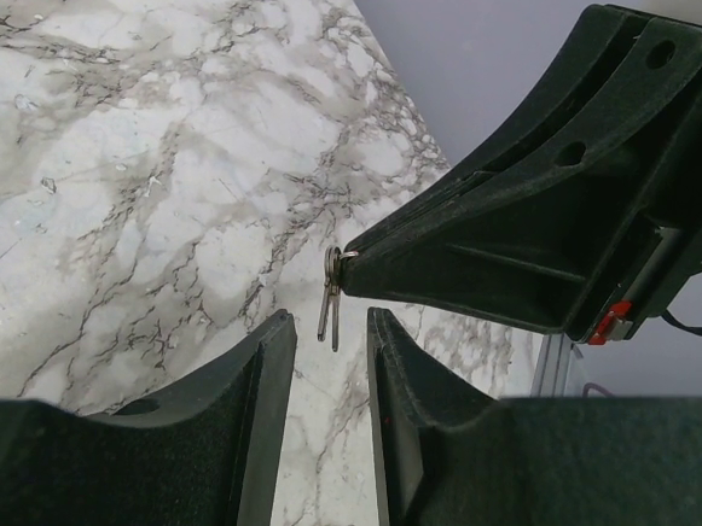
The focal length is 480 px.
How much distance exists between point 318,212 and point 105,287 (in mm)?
183

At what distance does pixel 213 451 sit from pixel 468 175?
0.408 ft

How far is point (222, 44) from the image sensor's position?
0.37 m

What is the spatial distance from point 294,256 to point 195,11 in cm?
20.3

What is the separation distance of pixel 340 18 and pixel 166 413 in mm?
551

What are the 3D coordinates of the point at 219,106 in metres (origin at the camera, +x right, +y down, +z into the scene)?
(-0.095, -0.113, 0.342)

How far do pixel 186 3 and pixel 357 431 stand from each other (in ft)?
1.12

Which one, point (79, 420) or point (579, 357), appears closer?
point (79, 420)

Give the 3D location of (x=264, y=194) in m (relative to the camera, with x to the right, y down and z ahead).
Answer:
(-0.063, -0.050, 0.346)

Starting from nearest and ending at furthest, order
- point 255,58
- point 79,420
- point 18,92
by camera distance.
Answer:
point 79,420 → point 18,92 → point 255,58

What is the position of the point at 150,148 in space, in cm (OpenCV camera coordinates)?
(-12.2, -6.9, 28.6)

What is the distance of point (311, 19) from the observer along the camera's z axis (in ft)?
1.58

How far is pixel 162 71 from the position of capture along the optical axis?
1.029 feet

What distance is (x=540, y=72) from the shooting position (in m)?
0.55

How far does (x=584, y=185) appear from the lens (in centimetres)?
15.0

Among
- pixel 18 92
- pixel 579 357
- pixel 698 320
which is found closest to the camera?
pixel 18 92

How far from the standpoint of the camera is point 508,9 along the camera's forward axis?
54.0cm

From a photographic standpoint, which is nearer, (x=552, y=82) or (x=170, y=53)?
(x=552, y=82)

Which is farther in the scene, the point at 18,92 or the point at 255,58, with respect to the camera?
the point at 255,58

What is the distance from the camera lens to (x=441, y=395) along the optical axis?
0.259ft

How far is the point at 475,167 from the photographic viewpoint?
0.16 metres

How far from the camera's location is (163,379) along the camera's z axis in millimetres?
245

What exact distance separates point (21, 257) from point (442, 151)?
529mm
